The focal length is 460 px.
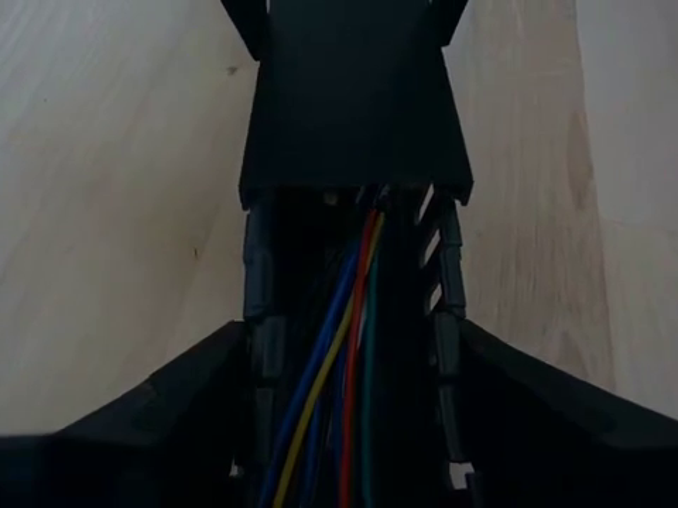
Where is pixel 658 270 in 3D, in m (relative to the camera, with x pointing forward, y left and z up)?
(0.154, -0.103, -0.005)

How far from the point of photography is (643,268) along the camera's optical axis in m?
0.154

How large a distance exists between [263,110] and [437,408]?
74 mm

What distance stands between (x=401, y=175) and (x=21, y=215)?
5.13 inches

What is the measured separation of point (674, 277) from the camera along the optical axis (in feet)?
0.502

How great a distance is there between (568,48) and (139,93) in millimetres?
185

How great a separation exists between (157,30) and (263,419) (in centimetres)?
18.5

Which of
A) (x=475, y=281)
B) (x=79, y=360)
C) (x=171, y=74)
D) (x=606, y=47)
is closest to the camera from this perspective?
(x=79, y=360)

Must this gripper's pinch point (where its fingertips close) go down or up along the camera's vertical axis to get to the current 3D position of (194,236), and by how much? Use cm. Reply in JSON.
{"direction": "up", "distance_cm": 2.6}

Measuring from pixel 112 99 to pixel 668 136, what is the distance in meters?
0.218

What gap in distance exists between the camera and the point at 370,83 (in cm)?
10.7

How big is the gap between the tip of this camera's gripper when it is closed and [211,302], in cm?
4.9

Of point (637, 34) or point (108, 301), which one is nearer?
point (108, 301)

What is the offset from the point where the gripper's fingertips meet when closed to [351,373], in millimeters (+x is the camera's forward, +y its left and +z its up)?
(-17, 0, -4)

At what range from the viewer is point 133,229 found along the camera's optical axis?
14.6 centimetres

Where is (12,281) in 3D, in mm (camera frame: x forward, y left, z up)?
(134, 102, -9)

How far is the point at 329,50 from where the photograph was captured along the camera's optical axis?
0.112 meters

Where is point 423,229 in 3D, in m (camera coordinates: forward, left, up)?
(0.107, -0.019, 0.006)

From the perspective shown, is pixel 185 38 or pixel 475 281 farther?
pixel 185 38

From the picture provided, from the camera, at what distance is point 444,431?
0.089 m

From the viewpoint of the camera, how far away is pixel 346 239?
10.3 cm

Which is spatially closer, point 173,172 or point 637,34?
point 173,172

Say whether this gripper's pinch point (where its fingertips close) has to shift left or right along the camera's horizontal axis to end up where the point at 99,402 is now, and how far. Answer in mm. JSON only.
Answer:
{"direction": "left", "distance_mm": 67}

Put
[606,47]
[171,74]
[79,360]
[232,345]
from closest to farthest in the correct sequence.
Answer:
[232,345], [79,360], [171,74], [606,47]

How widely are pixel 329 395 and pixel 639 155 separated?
6.19 inches

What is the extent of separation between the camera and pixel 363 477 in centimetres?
8.8

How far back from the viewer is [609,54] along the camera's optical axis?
0.208m
